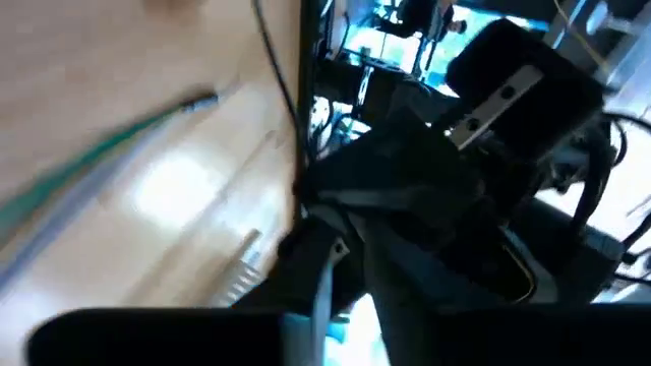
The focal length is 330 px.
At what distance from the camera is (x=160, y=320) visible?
0.034 metres

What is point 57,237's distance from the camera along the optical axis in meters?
0.192

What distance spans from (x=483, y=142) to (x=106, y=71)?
20.6 cm

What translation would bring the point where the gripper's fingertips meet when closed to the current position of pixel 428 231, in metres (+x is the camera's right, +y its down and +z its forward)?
(0.034, 0.002, 0.033)

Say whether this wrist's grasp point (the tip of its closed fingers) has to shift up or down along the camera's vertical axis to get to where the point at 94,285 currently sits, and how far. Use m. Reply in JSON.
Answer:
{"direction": "down", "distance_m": 0.053}

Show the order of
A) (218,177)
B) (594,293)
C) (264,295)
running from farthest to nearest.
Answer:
(218,177) → (594,293) → (264,295)

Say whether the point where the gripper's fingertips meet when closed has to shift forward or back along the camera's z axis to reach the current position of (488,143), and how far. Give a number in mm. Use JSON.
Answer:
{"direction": "forward", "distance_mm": 49}

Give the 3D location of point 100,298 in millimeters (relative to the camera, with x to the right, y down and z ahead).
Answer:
(-165, 84, 241)

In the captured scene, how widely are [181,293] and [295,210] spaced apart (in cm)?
33.7

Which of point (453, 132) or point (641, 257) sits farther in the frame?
point (641, 257)

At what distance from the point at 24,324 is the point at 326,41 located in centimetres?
41.8

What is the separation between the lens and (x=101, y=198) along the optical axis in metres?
0.211

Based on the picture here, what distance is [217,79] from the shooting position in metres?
0.284

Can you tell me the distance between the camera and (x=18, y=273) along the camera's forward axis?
17.7 cm

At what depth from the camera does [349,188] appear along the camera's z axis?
11.9 centimetres

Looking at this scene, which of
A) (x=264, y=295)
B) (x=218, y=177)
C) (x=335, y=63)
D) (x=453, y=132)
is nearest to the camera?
(x=264, y=295)

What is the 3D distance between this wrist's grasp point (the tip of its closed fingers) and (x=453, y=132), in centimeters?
8.4

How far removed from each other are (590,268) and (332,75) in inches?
14.60

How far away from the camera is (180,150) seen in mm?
271

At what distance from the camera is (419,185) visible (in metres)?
0.127

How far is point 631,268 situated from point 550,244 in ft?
0.144

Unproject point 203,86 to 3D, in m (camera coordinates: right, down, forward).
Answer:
(-0.099, -0.080, 0.271)

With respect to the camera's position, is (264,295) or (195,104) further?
(195,104)

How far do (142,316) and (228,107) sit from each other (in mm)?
303

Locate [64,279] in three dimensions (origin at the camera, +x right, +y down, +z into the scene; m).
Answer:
(-0.164, 0.060, 0.206)

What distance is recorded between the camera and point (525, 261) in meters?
0.165

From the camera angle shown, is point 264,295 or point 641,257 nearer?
point 264,295
